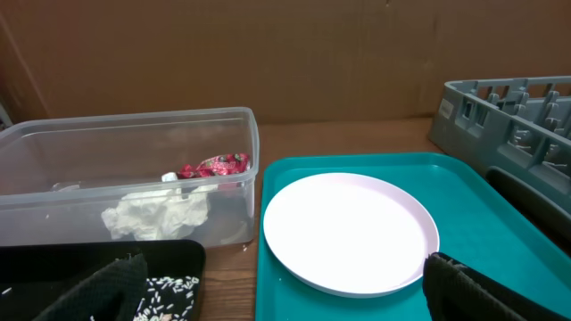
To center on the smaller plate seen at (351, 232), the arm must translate right.
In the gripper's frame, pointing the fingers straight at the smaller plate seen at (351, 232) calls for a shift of 3.0 inches to the right and 5.7 inches down.
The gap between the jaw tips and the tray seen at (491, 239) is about 12.9 inches.
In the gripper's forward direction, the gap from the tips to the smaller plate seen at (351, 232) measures 7.5 inches.
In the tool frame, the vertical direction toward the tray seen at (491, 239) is down.
